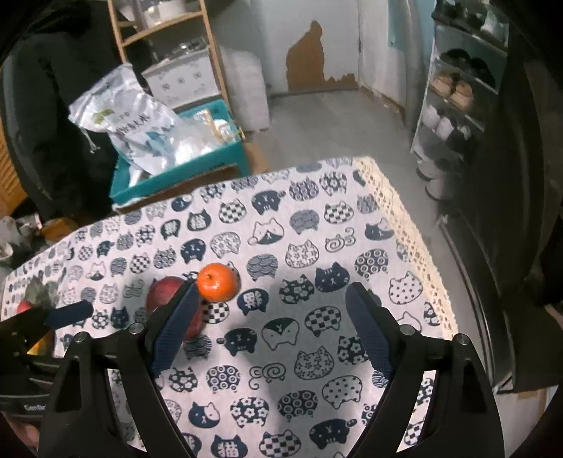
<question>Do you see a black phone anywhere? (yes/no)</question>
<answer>no</answer>
<question>Give the depth of the surface at (333, 236) relative to the camera. In millimetres, please. Leave out the unit.</question>
<answer>271</answer>
<question>Compare the depth of the mandarin and the surface at (246, 261); which is closer to the camera? (Use "NOT_FOUND" if it's out of view.)</question>
<answer>mandarin</answer>
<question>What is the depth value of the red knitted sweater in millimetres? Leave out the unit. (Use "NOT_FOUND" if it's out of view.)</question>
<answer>NOT_FOUND</answer>
